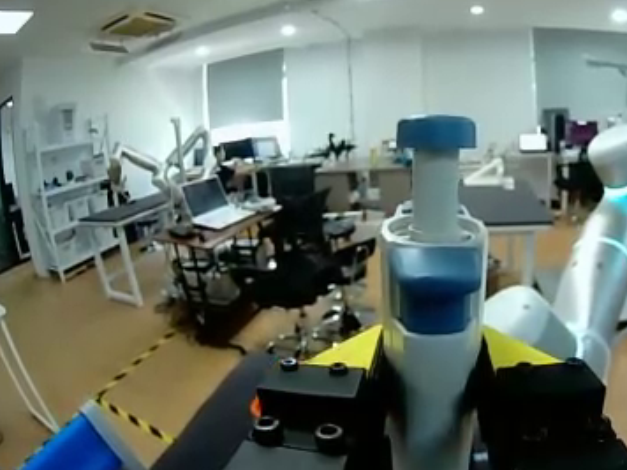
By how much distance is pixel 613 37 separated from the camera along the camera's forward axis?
3.425 metres

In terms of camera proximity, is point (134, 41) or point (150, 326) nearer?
point (150, 326)

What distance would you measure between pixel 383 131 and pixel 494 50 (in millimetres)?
1943

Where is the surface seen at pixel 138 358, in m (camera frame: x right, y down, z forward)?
(-1.228, 0.825, 2.238)

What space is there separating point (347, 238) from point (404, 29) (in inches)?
139.58

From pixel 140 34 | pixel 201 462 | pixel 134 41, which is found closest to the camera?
pixel 201 462

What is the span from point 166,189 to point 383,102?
3.382 m

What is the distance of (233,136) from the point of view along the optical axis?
606.9 cm

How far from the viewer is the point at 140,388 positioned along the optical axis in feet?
6.361

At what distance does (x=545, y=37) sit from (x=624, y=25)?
3.901 feet

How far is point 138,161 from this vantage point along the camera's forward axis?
2594mm

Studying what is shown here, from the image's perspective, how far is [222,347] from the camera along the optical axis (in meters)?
2.294

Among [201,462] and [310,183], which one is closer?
[201,462]

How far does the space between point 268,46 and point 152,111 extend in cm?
207.6

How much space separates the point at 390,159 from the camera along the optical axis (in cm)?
398.5

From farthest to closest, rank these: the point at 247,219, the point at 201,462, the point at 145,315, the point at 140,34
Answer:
the point at 140,34
the point at 145,315
the point at 247,219
the point at 201,462

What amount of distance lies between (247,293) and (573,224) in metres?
3.590

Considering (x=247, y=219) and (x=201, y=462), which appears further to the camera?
(x=247, y=219)

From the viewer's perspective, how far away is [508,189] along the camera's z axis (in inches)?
86.29

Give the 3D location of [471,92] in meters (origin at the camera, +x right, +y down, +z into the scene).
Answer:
(2.060, -1.931, 4.444)

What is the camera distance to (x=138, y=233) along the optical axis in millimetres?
5023

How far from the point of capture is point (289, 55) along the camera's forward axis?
5.330 metres

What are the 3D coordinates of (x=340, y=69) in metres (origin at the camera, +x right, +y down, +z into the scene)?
(0.306, -2.393, 5.093)
